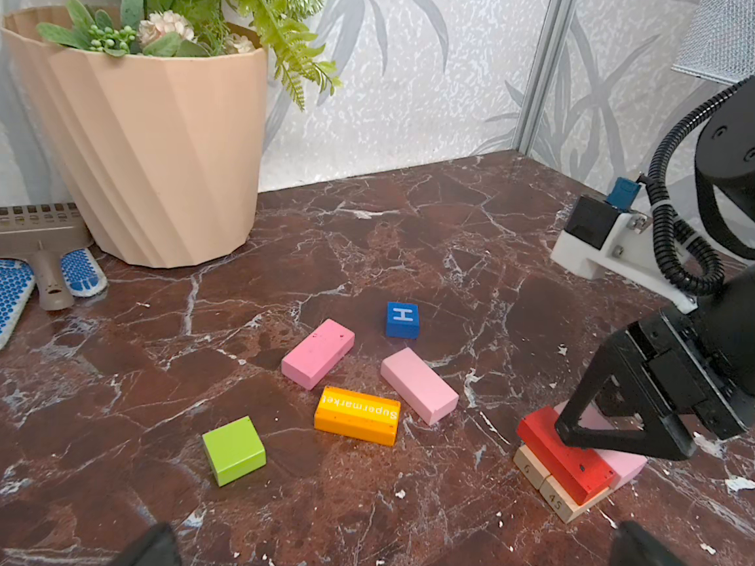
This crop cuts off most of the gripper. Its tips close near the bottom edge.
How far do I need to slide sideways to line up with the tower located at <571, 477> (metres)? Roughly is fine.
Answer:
It's 0.12 metres right.
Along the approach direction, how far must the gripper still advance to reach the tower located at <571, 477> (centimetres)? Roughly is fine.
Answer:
Approx. 14 centimetres.
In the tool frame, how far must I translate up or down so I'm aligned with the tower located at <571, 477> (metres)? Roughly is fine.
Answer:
It's 0.14 metres down in the gripper's frame.
